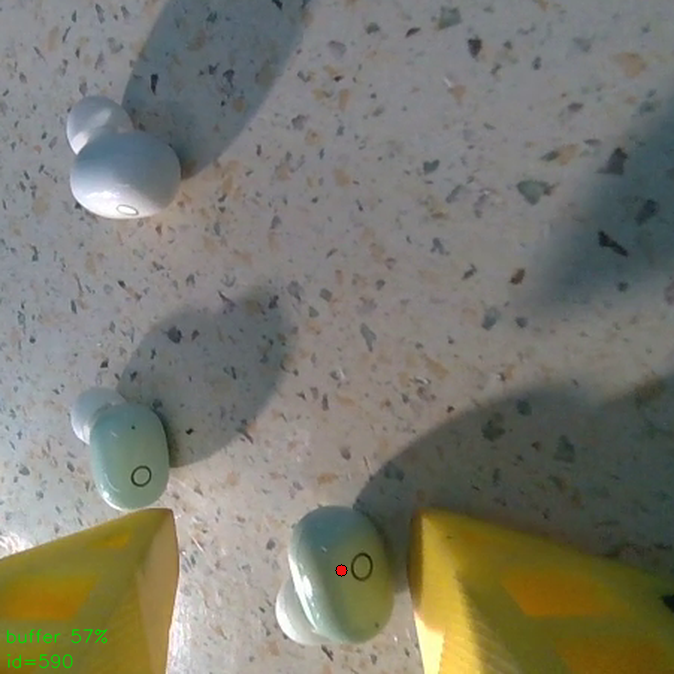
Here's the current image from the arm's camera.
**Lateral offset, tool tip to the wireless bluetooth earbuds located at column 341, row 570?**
8 mm right

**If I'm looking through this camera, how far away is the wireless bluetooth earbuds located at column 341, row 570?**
90 mm

